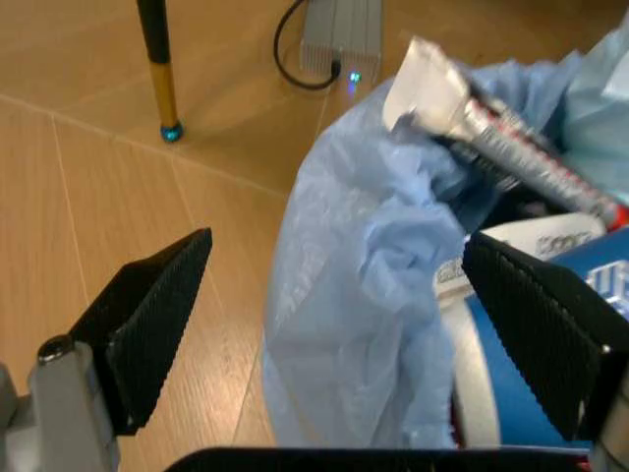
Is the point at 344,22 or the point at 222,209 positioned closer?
the point at 222,209

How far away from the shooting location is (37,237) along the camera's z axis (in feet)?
1.37

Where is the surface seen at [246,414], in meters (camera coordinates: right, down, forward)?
(-0.074, 0.149, 0.361)

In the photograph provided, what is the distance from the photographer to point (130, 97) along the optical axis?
1.693 feet

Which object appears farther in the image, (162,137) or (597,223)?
(162,137)

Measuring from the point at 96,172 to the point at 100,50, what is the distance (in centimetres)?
20.2

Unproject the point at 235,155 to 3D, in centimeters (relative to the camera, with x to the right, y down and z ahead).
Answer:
(-11.6, -9.2, 48.7)

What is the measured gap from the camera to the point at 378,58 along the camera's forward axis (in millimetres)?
538

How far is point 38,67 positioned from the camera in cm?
52.8

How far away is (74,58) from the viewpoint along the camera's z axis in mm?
541

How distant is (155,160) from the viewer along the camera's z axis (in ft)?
1.56

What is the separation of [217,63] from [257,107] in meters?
0.10

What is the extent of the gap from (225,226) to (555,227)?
369mm

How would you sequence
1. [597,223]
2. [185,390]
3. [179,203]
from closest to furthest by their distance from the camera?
[597,223] < [185,390] < [179,203]

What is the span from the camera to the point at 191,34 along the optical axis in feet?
1.89

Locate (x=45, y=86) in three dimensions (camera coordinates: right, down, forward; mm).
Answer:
(-431, -183, 514)

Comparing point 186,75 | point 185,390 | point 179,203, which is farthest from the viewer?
point 186,75

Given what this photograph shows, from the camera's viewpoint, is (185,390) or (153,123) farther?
(153,123)

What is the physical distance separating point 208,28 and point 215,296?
1.293 feet

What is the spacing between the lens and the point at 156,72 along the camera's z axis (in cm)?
41.5

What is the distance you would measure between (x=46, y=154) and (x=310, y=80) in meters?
0.41

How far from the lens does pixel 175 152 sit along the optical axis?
0.48m

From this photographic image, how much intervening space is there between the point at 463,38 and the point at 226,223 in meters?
0.52
